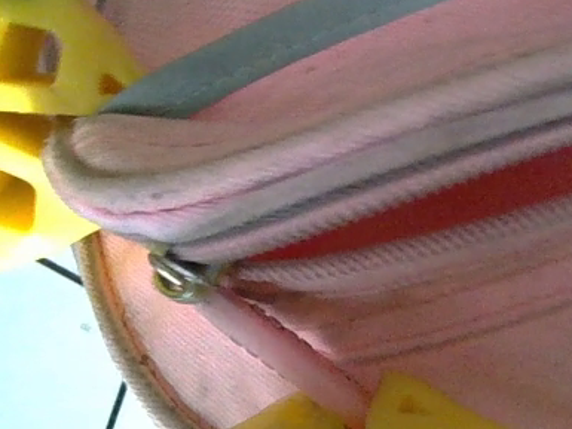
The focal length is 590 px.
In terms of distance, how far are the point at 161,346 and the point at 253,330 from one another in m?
0.037

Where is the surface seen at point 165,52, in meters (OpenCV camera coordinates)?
(-0.027, -0.037, 0.137)

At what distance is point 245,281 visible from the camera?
0.089 m

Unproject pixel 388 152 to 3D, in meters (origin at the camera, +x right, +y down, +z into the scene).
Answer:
(0.014, -0.008, 0.077)

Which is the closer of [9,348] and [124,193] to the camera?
[124,193]

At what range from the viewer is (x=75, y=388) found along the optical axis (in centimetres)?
29.5

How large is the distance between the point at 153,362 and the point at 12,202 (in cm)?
4.0

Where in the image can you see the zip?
[535, 172]

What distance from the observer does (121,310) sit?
12.5 centimetres

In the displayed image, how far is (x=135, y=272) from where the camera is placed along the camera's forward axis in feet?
0.407

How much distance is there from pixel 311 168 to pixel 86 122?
45 mm

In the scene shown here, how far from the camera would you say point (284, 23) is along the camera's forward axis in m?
0.102

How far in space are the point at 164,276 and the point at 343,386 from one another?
3.1 cm

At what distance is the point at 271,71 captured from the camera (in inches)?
4.19

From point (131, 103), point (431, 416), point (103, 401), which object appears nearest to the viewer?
point (431, 416)

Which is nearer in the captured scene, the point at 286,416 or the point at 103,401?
the point at 286,416

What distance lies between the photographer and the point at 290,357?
8.6 centimetres

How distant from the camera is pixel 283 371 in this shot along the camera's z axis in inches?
3.38
